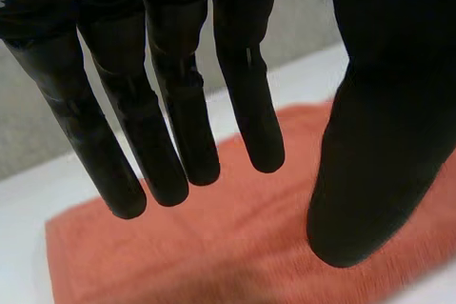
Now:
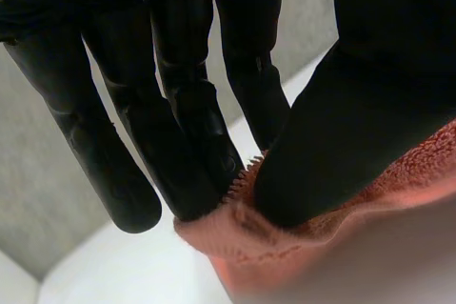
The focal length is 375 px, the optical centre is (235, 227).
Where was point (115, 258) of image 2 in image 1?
out of view
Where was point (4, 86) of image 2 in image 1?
out of view
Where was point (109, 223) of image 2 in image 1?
out of view
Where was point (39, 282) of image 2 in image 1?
out of view
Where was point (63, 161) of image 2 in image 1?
out of view
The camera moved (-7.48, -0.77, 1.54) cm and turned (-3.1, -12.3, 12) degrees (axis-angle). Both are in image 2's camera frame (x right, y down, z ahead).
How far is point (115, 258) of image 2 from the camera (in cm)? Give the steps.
Match in image 1: out of view, so can't triangulate
Depth ≈ 55.7 cm
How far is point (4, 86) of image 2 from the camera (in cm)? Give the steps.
Match in image 1: out of view, so can't triangulate
Depth ≈ 59.1 cm
